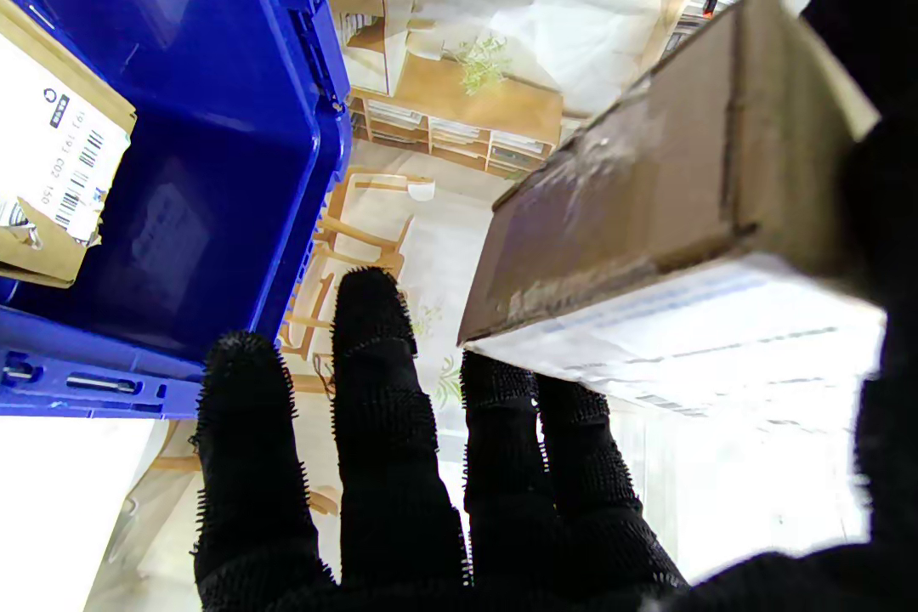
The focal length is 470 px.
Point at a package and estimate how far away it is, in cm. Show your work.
Location: (59, 120)
Endpoints: (59, 42), (59, 286)
Span in pixels = 286 - 42 = 244 px
Real span ~ 12.0 cm
Depth = focal length * real span / span in pixels = 470 * 12.0 / 244 = 23.1 cm
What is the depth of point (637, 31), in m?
1.065
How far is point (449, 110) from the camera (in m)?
0.951
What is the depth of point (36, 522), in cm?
31.6
